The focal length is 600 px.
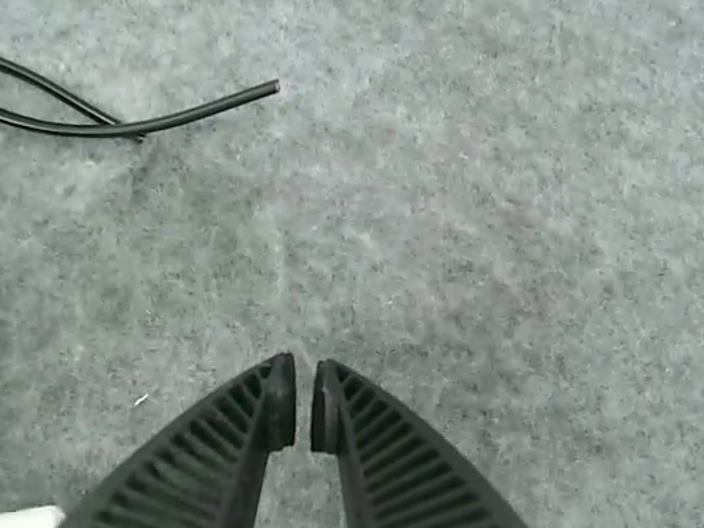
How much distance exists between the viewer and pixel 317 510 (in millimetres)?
171

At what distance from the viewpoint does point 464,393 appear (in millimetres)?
191

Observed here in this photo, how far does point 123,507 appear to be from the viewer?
0.09m

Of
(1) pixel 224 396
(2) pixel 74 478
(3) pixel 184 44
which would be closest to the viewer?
(1) pixel 224 396

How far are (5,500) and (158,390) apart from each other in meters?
0.05

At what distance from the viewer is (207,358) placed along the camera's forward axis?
0.17 m

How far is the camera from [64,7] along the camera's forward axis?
0.19 meters

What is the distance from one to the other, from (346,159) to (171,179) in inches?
2.24

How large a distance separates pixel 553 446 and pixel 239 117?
0.14 meters

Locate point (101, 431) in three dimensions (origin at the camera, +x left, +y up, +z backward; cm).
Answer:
(6.8, -4.6, -16.2)

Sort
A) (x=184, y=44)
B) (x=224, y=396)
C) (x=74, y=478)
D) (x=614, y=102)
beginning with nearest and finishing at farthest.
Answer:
(x=224, y=396) < (x=74, y=478) < (x=184, y=44) < (x=614, y=102)

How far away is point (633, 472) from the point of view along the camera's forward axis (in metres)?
0.20

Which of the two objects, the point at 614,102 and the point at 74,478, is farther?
the point at 614,102

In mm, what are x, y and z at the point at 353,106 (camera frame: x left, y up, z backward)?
(0, 53, -206)

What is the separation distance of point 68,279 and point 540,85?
0.17 meters

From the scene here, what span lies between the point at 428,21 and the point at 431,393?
133mm

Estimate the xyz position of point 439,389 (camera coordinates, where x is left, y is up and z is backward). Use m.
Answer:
(-0.027, -0.039, -0.189)

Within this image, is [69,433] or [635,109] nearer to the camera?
[69,433]

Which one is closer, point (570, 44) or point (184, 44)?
point (184, 44)

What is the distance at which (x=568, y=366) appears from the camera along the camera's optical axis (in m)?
0.20

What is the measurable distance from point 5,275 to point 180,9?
0.332ft

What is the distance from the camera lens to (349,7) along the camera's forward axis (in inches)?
8.47

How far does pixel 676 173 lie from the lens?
0.764 ft
